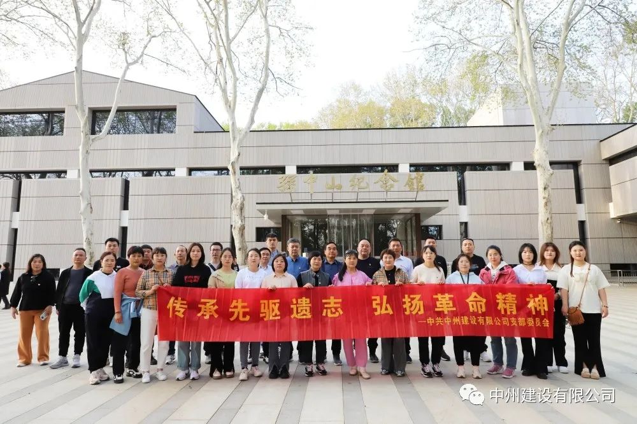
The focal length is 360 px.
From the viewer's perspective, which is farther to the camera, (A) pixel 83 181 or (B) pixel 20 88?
(B) pixel 20 88

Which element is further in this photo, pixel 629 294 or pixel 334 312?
pixel 629 294

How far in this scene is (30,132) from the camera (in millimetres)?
17969

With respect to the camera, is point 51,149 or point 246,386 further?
point 51,149

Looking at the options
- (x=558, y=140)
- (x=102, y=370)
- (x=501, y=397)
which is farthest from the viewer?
(x=558, y=140)

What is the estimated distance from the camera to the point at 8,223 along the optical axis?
17.0m

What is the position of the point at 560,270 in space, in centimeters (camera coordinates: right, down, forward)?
(301, 73, 446)

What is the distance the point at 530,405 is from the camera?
3441 mm

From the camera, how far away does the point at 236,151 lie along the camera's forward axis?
12875 millimetres

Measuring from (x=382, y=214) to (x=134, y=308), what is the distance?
39.0 ft

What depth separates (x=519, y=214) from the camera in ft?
53.8

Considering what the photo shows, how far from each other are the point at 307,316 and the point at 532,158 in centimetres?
1631

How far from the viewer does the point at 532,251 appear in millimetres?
4469

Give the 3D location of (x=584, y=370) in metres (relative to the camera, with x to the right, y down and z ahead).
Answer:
(3.15, 1.88, 4.25)

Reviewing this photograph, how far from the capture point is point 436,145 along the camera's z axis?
16.9 meters

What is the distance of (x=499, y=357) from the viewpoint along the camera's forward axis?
4.47 meters

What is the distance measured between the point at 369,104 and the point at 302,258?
2331 cm

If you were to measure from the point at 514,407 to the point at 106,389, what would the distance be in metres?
4.27

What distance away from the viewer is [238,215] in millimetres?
12555

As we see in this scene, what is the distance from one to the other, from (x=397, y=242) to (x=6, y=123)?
21882 mm

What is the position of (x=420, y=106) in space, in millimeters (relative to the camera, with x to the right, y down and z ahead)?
(7391, -7715, 26062)

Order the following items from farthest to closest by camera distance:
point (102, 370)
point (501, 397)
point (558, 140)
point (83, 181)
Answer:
point (558, 140)
point (83, 181)
point (102, 370)
point (501, 397)

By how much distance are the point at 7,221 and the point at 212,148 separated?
10294 mm
